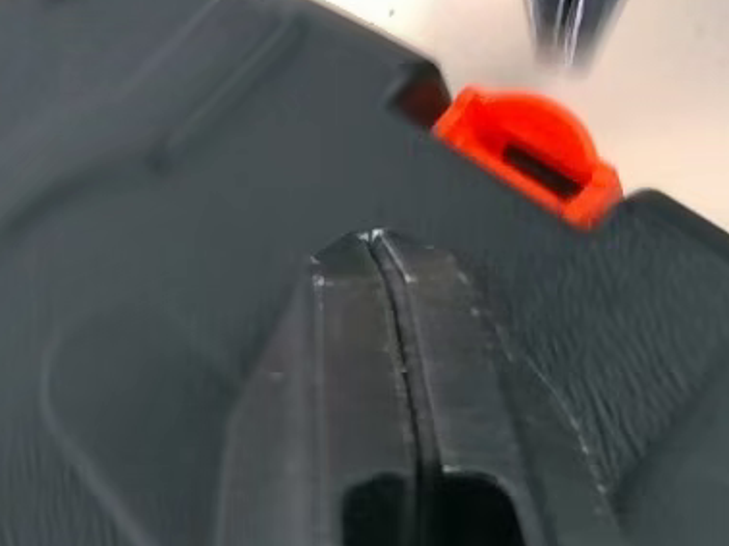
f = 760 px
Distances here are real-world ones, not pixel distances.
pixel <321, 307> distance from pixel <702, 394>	5.4 cm
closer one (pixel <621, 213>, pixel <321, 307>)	Pixel <321, 307>
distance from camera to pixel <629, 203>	11.0 cm
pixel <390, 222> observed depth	11.5 cm
